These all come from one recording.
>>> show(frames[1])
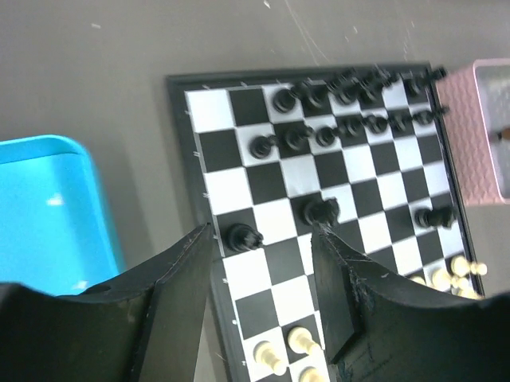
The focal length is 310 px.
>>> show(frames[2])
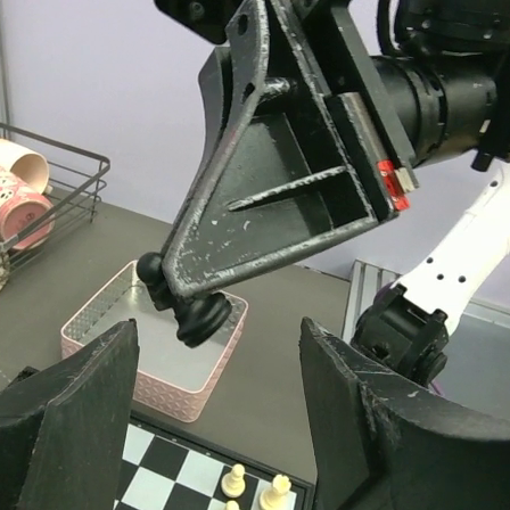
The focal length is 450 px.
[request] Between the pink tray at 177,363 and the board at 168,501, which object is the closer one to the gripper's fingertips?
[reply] board
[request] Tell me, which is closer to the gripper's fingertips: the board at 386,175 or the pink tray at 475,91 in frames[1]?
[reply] board
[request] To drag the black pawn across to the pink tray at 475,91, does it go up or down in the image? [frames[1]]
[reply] up
